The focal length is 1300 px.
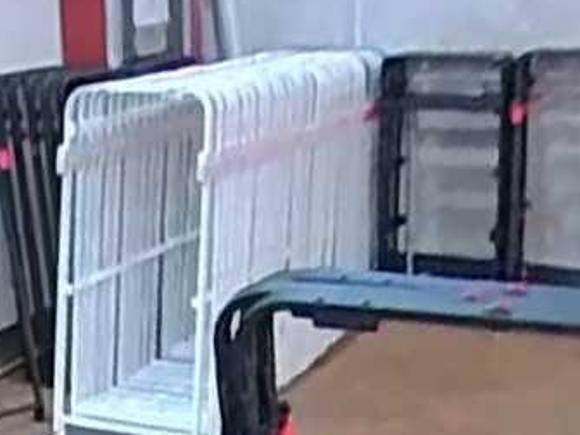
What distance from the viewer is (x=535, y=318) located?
4.260 feet

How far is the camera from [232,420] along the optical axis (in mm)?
1429

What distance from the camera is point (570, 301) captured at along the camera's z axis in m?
1.289

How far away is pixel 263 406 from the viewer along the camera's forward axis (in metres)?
1.443

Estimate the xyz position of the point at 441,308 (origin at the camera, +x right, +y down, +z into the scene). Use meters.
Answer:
(0.152, 0.092, 1.333)

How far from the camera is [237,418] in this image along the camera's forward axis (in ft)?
4.702

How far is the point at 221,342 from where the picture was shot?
54.33 inches

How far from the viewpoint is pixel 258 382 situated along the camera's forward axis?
1430mm

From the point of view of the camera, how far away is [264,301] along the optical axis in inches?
55.10

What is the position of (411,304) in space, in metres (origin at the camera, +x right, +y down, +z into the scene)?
(0.123, 0.089, 1.333)

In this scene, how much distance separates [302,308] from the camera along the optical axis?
54.24 inches
